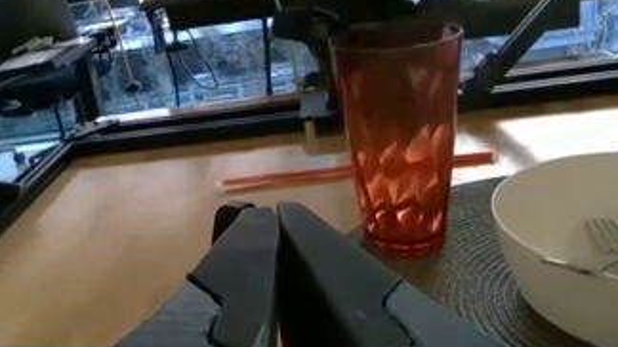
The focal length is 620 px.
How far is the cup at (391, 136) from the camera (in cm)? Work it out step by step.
True span ≈ 7.5 cm
Opposite edges: (348, 136), (453, 136)
Apparent span = 453 - 348 = 105 px
Depth = focal length · true span / apparent span = 620 · 7.5 / 105 = 44.3 cm
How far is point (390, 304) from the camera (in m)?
0.07
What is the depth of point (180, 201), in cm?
64.8
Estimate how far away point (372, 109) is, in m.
0.45
